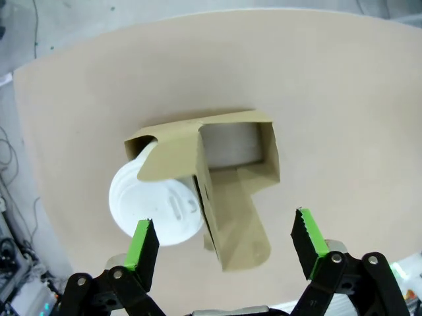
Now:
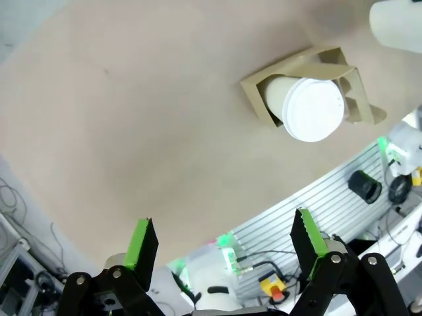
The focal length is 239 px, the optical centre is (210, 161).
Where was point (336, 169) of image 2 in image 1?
hidden
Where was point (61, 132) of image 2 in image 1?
[111, 164]
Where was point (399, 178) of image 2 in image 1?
hidden
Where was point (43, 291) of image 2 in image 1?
[3, 258]
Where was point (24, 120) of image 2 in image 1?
[69, 127]
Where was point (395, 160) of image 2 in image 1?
hidden
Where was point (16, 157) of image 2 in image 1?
[42, 160]
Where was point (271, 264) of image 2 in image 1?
out of view
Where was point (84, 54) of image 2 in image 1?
[176, 93]
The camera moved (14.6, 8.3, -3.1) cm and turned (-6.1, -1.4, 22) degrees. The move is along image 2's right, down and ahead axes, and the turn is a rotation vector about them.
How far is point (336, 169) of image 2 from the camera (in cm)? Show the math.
Same point in image 1: hidden, so can't triangulate
Depth ≈ 69.5 cm
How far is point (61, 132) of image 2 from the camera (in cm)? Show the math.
Same point in image 1: (111, 164)
Lens distortion: too large to triangulate
Depth ≈ 40.7 cm
